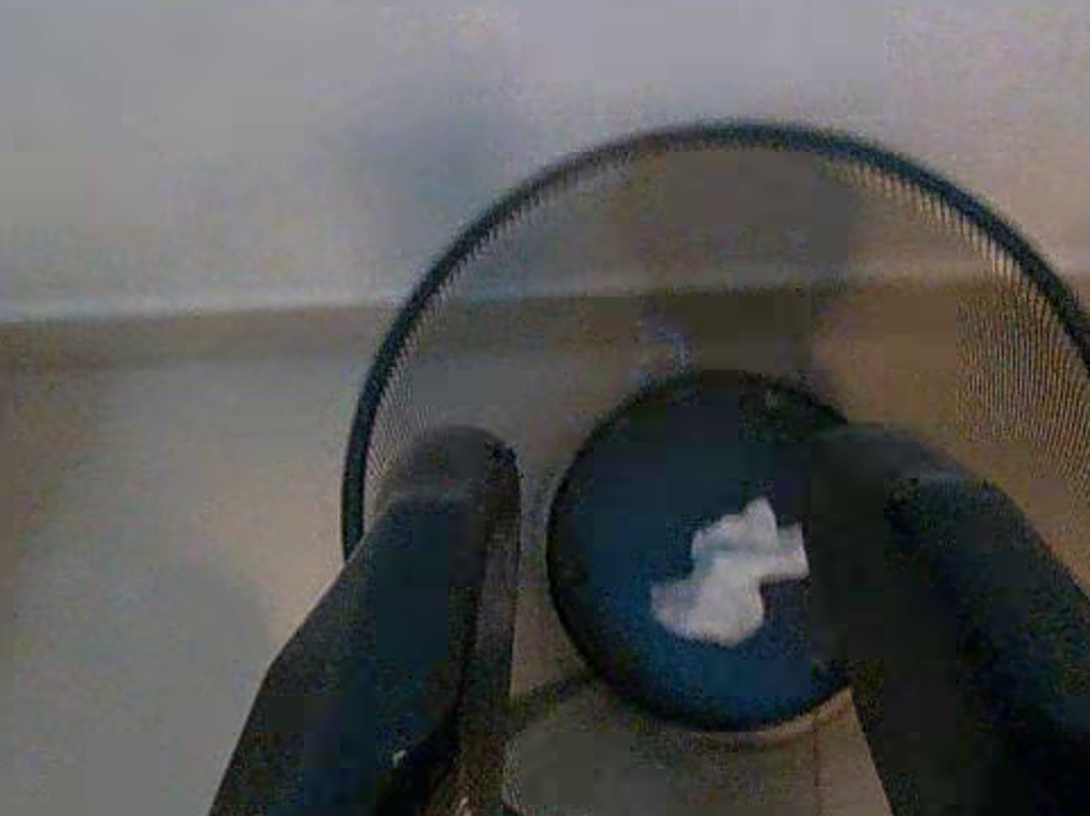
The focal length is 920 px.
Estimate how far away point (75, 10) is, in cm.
27.5
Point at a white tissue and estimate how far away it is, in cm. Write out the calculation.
Position in the image: (742, 551)
Edge pixels: (679, 635), (776, 524)
Size in the image = √((776 - 679)² + (635 - 524)²) = 147 px
Real size ≈ 8.8 cm
Depth = focal length · real size / size in the image = 920 · 8.8 / 147 = 55.1 cm
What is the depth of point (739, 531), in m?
0.549
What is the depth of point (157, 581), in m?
0.610
